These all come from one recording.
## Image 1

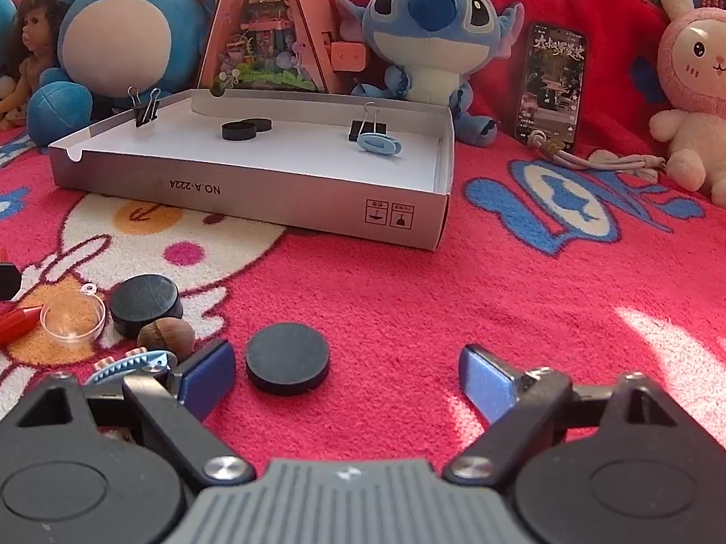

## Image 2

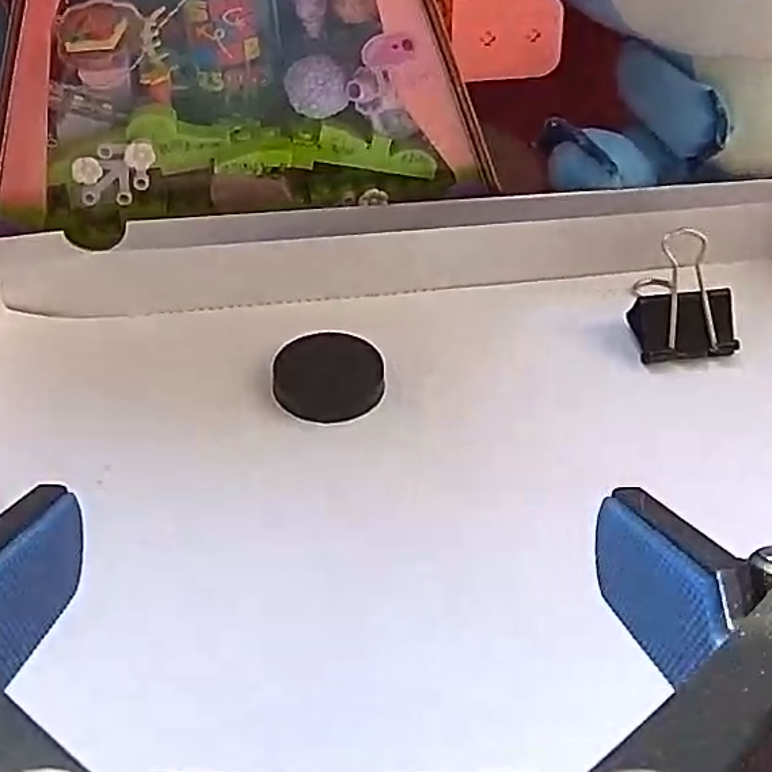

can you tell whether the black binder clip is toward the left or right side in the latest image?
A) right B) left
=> A
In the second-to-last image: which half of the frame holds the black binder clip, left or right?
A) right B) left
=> B
